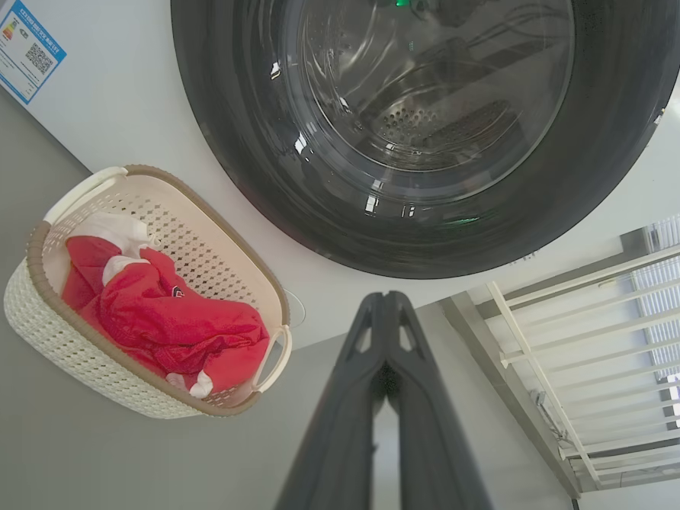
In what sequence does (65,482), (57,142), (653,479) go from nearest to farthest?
(65,482) < (57,142) < (653,479)

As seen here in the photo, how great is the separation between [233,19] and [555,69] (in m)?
0.322

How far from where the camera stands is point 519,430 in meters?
1.992

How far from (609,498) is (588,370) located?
125.3cm

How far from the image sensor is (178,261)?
1.916 feet

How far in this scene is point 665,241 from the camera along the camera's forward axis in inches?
55.78

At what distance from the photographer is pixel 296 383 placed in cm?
74.6

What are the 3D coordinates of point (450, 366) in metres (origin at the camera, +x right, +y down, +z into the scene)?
(0.454, 0.461, 1.471)

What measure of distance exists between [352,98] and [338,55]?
4.9 cm

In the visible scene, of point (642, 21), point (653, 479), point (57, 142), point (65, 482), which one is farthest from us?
point (653, 479)

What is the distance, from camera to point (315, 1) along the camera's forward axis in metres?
0.401

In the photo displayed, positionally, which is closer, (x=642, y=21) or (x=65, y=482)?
(x=642, y=21)

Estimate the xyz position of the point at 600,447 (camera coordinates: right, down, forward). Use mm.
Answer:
(1774, 1324, 2264)

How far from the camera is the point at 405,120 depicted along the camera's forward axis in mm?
460

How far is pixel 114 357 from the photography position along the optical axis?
0.372 m

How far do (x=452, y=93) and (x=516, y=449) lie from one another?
199.4cm

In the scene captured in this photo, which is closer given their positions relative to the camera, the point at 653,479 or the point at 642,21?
the point at 642,21

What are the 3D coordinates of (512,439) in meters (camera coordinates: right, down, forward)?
(0.896, 0.964, 1.795)

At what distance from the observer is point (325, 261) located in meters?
0.563

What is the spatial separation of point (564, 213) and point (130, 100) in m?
0.531

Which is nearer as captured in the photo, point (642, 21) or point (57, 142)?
point (642, 21)

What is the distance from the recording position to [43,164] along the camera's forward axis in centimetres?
53.1

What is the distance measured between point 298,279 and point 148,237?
217mm
